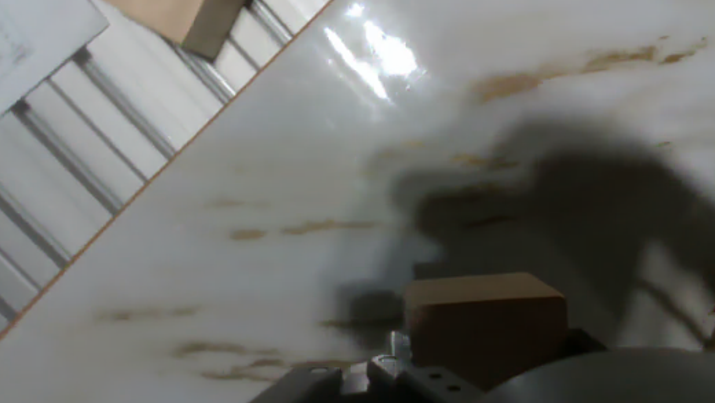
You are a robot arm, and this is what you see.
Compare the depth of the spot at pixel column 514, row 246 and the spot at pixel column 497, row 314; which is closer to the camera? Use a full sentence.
Out of the spot at pixel column 514, row 246 and the spot at pixel column 497, row 314, closest to the camera is the spot at pixel column 497, row 314.
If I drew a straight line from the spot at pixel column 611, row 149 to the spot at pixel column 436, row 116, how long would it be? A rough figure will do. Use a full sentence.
From the spot at pixel column 611, row 149 to the spot at pixel column 436, row 116 it is 100 millimeters.
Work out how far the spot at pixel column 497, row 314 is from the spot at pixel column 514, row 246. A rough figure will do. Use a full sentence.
The distance from the spot at pixel column 497, row 314 to the spot at pixel column 514, row 246 is 185 millimeters.
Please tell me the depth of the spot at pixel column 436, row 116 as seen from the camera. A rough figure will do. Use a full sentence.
The spot at pixel column 436, row 116 lies at roughly 349 millimeters from the camera.
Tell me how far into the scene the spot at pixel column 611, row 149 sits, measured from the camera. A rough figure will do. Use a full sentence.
The range from the camera to the spot at pixel column 611, row 149 is 347 millimeters.
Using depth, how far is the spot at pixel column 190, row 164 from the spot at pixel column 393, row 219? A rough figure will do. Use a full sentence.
The 3D distance between the spot at pixel column 190, row 164 and the spot at pixel column 393, row 219 comes to 120 millimeters.
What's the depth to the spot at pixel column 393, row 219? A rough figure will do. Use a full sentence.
The spot at pixel column 393, row 219 is at a depth of 358 millimeters.
